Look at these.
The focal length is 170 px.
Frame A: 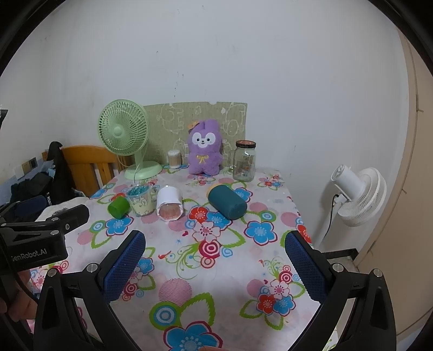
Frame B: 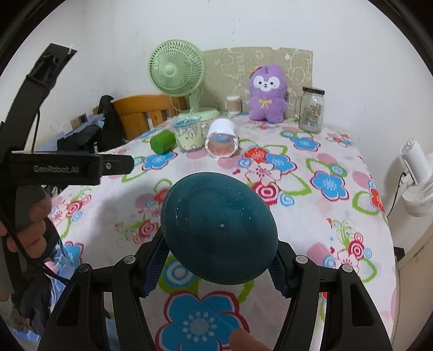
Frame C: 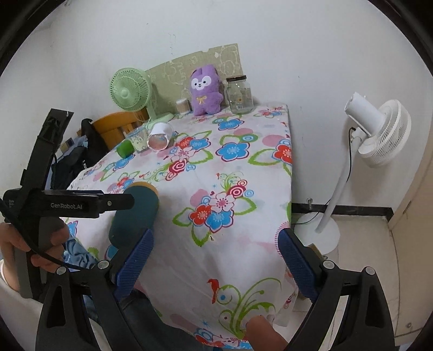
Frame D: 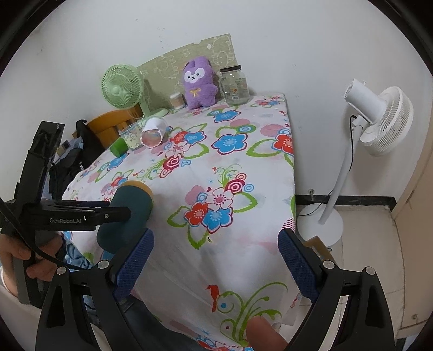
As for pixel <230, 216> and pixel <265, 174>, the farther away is pixel <265, 174>.
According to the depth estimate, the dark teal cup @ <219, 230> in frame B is 7.4cm from the camera.
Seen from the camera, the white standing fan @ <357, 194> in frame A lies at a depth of 51.5cm.
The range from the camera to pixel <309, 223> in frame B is 19.6cm.
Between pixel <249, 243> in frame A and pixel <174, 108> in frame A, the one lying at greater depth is pixel <174, 108> in frame A.
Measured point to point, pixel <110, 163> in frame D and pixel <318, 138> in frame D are 86.6cm apart.
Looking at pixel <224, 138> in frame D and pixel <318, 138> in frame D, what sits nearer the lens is pixel <224, 138> in frame D.
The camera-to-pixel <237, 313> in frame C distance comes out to 13.4cm.
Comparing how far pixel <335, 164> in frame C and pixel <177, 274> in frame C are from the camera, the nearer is pixel <177, 274> in frame C.
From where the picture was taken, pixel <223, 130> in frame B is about 32.2cm away.
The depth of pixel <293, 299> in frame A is 21.4cm.
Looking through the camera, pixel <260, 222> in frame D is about 19.5cm away.
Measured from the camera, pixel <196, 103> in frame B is 60.5cm away.
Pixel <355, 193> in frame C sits 74.3cm from the camera.
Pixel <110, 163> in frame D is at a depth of 48.2cm.
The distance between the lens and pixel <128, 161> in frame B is 14.1cm.
